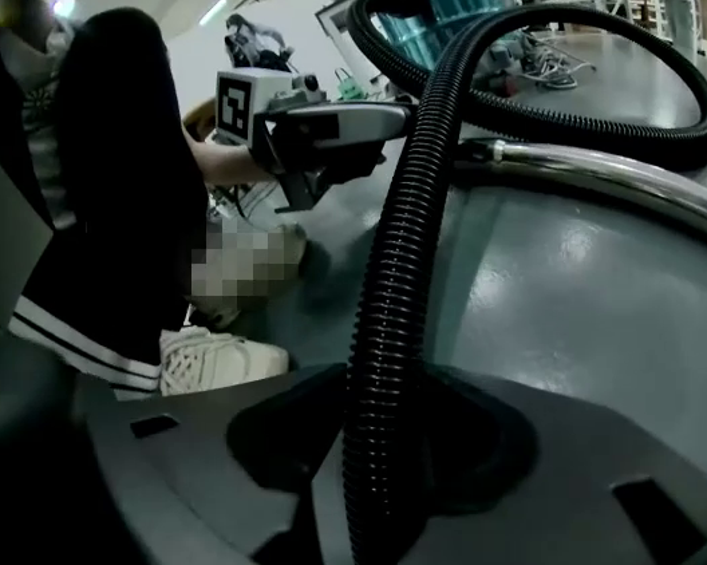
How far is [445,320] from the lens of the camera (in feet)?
0.442

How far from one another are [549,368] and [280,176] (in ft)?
0.901

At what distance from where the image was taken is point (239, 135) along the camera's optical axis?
159 mm

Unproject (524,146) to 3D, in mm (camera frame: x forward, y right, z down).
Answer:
(116, 148, -119)

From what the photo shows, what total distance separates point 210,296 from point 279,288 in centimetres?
10.5

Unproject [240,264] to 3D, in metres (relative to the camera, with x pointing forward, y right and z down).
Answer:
(0.265, -0.156, -0.023)

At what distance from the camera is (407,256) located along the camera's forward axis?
0.312ft

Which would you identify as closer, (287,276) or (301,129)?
(301,129)

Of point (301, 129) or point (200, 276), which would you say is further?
point (200, 276)

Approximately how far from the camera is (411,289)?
0.094 m

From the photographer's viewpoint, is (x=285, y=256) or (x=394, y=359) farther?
(x=285, y=256)

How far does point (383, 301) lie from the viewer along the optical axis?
9.5 centimetres

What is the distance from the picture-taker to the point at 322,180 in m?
0.201

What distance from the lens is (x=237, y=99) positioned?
0.132 meters

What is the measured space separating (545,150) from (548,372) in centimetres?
17.4

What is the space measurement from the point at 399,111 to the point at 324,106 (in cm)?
6.1

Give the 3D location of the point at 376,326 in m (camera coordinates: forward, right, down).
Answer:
(0.095, 0.011, 0.021)

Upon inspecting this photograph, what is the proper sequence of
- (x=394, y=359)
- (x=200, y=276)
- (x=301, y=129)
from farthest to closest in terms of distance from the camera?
(x=200, y=276) > (x=301, y=129) > (x=394, y=359)

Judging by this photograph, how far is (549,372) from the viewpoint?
7.9cm

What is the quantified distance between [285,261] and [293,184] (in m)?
0.106

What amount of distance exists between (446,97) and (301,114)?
0.399 feet

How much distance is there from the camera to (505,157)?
132 mm

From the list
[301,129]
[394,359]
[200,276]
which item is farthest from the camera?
[200,276]
